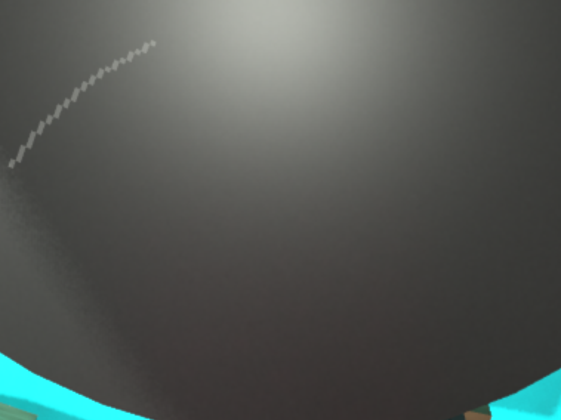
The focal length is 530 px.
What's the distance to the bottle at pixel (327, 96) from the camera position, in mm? 15 millimetres
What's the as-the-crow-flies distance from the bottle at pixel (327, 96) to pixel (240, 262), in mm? 6 millimetres
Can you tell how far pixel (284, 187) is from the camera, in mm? 17 millimetres
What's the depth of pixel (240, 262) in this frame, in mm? 18 millimetres
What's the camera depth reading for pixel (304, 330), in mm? 19 millimetres
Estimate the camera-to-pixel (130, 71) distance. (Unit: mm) 16 millimetres
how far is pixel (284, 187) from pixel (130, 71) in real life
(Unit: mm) 5 millimetres
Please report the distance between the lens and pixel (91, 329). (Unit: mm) 19 millimetres
